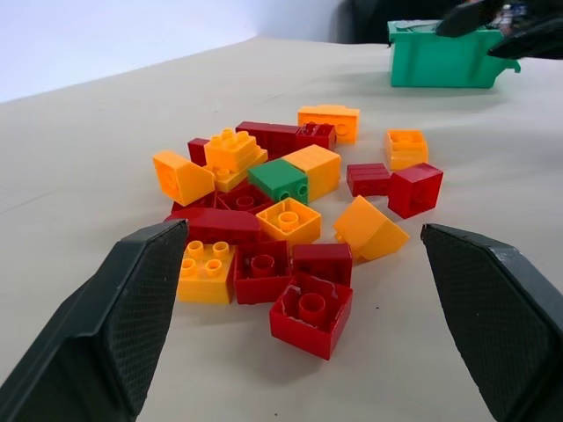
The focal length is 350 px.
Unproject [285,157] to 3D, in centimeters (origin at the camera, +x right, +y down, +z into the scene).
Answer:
(0.3, -4.3, 27.3)

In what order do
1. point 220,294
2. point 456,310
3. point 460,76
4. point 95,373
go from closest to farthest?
point 95,373 → point 456,310 → point 220,294 → point 460,76

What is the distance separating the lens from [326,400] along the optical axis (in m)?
0.146

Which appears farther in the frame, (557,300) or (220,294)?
(220,294)

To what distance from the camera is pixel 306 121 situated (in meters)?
0.352

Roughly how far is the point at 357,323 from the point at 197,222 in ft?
0.357

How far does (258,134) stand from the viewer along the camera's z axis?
0.321 meters

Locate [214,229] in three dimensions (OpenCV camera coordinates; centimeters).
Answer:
(-4.0, 1.0, 20.6)

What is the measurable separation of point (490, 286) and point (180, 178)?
0.664 ft

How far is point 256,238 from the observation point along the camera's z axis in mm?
204

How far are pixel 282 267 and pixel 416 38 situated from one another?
1.353 ft

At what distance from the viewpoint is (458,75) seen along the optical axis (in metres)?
0.477

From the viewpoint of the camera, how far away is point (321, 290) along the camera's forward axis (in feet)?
0.549

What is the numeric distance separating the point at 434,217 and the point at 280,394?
16.5 cm

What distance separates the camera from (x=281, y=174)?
0.251 m

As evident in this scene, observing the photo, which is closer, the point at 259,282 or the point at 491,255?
the point at 491,255

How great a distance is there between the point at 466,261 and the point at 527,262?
1.2cm

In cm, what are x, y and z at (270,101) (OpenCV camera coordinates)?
(-1.5, -15.8, 49.2)

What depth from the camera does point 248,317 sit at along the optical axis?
0.605 feet

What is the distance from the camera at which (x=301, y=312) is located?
0.158 m

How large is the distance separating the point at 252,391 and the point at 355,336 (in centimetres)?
5.6

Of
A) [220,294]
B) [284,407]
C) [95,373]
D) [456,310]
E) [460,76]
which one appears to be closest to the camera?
[95,373]

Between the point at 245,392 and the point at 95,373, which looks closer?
the point at 95,373
